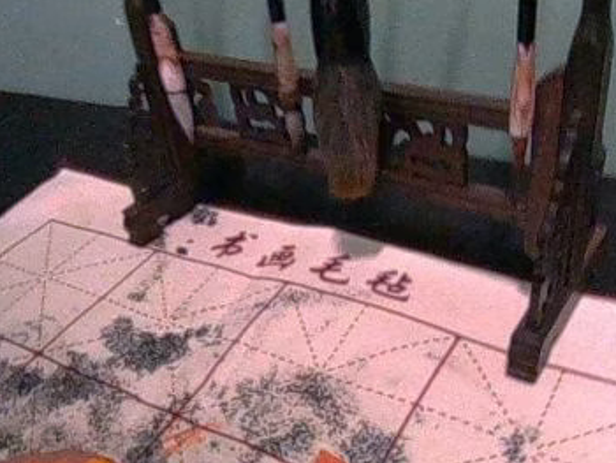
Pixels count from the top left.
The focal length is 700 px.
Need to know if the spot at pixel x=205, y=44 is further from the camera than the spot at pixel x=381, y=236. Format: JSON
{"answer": true}
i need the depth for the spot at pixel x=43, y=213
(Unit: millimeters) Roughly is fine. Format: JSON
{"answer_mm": 487}
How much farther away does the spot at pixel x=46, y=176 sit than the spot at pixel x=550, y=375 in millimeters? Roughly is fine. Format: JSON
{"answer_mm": 229}
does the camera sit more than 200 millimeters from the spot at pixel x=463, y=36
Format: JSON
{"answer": true}
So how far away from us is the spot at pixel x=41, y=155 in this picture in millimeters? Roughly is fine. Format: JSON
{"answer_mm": 564}
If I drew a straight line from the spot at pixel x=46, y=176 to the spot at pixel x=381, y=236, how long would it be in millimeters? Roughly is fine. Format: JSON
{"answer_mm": 276}
